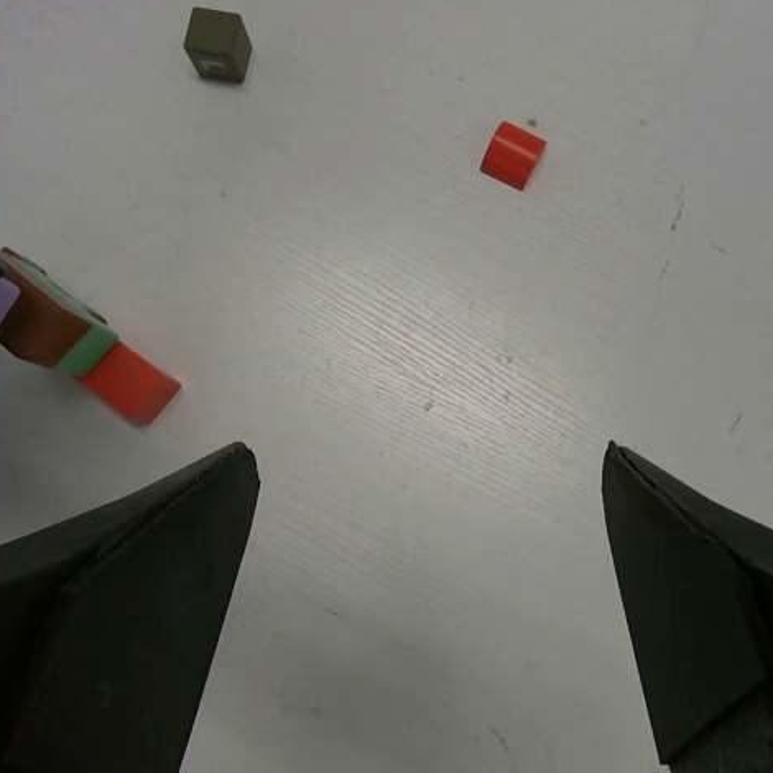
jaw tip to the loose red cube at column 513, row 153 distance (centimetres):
30.0
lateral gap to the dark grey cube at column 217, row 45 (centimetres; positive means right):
-14.0
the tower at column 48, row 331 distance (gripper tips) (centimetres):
24.0
